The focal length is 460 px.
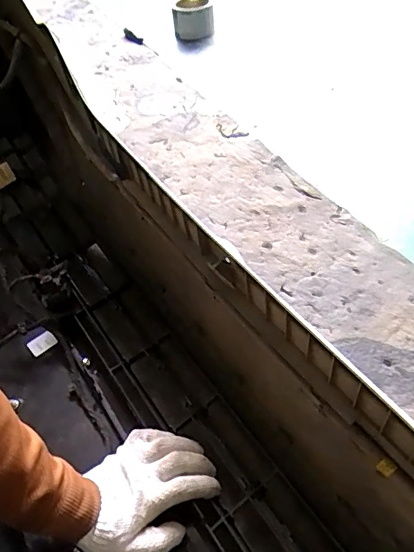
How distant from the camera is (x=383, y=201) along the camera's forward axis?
1698mm

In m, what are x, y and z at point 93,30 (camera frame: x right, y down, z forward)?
(-0.373, -0.804, 1.532)

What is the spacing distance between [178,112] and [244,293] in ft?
2.624

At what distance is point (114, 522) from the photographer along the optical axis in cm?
49.1

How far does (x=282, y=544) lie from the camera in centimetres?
49.5

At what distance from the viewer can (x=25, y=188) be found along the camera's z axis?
0.868 m

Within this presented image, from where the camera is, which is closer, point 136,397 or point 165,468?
point 165,468

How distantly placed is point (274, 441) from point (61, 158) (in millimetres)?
652

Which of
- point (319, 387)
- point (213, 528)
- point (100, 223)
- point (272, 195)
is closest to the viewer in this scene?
point (319, 387)

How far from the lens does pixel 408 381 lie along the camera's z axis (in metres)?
0.653

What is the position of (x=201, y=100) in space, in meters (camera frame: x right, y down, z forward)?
(-0.016, -0.471, 1.257)

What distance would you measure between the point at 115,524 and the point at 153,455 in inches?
3.30

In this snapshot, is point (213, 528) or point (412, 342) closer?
point (213, 528)

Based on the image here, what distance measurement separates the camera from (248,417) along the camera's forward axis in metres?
0.631

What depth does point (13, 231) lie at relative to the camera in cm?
80.9

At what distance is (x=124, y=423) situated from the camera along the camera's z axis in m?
0.628

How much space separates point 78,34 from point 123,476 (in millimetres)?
1489

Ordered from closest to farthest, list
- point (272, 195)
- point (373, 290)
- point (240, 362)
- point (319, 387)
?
point (319, 387) < point (240, 362) < point (373, 290) < point (272, 195)

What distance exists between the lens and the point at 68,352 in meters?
0.696

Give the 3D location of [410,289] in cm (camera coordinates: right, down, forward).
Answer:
(32.7, 2.2, 75.9)

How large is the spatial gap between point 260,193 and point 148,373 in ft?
1.513

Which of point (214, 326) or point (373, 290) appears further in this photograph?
point (373, 290)

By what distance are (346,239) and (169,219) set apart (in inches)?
15.07
